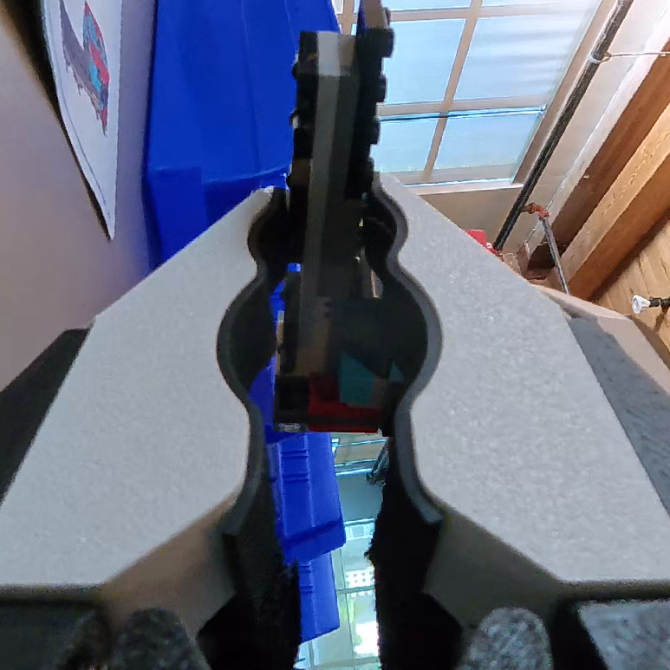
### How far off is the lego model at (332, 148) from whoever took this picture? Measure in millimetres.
118 millimetres

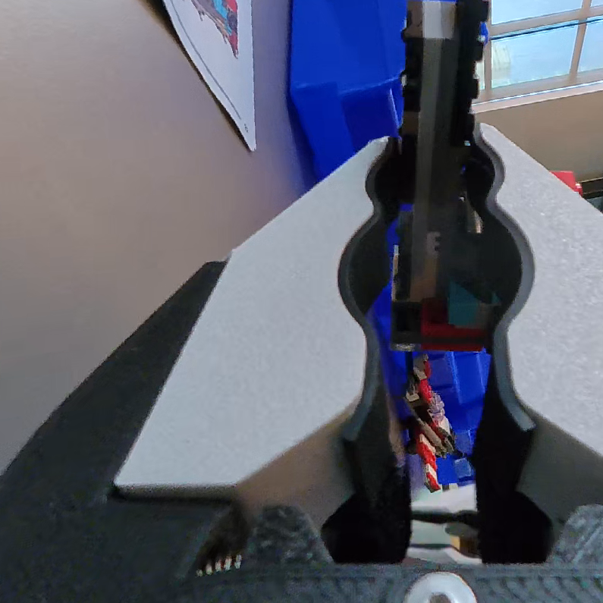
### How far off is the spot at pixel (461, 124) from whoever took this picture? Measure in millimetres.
114 millimetres

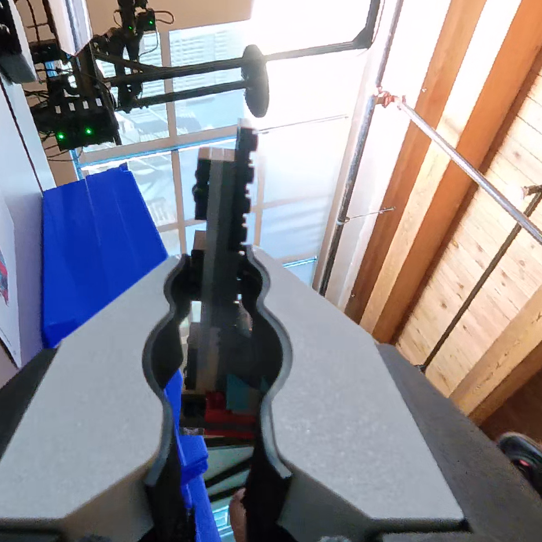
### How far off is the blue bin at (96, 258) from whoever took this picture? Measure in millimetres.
379 millimetres

